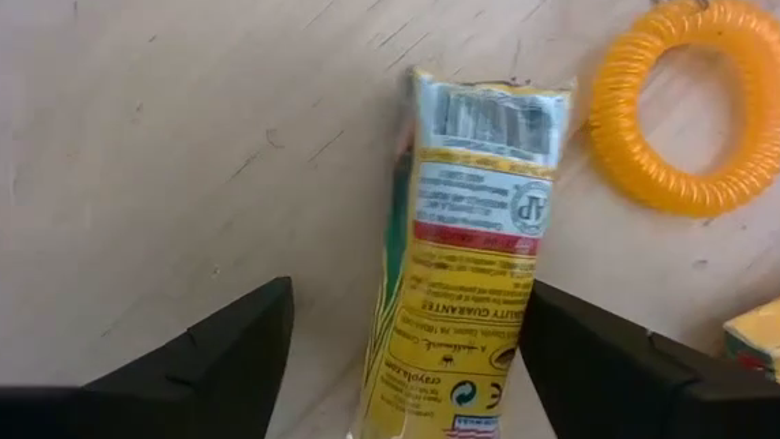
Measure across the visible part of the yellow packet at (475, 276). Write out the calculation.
Real size ≈ 3.2 cm
Endpoints: (384, 260), (530, 286)
Size in the image = sqrt((530 - 384)^2 + (286 - 260)^2) = 148 px
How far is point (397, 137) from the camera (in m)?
0.104
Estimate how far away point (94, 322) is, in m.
0.103
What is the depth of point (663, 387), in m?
0.060
